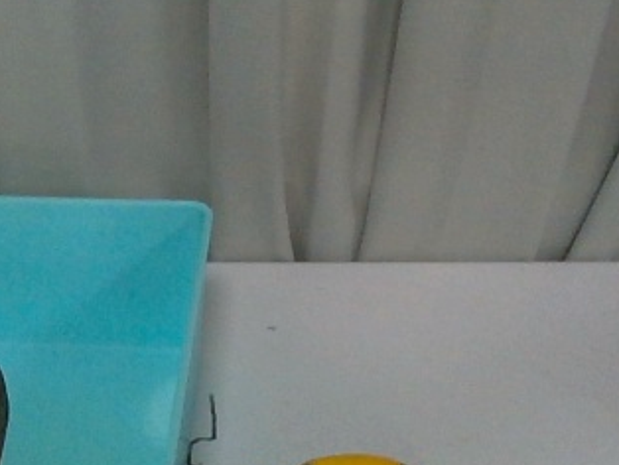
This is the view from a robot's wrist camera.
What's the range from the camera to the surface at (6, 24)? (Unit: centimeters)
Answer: Seen from the camera, the surface at (6, 24) lies at a depth of 43.4 centimeters.
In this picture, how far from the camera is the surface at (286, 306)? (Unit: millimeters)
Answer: Along the camera's viewing axis, the surface at (286, 306) is 528 millimeters out.
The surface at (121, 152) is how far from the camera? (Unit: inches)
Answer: The camera sees the surface at (121, 152) at a depth of 19.5 inches.
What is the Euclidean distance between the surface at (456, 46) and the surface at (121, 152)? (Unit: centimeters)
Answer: The distance from the surface at (456, 46) to the surface at (121, 152) is 21.7 centimeters.
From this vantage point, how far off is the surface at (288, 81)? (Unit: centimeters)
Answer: From the viewpoint of this photo, the surface at (288, 81) is 47.9 centimeters away.
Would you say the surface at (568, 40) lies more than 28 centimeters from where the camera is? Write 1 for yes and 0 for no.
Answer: 1
